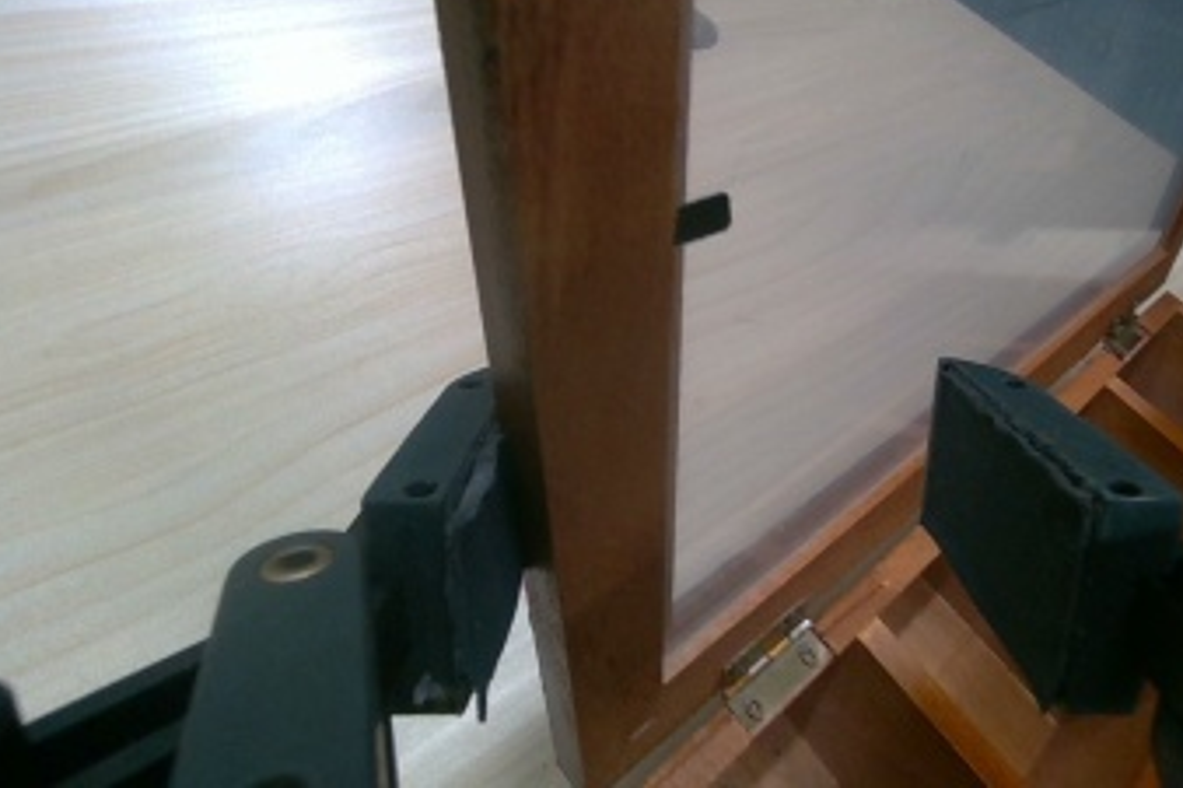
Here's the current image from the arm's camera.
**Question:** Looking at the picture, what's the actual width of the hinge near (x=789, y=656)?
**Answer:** Approximately 1.1 centimetres.

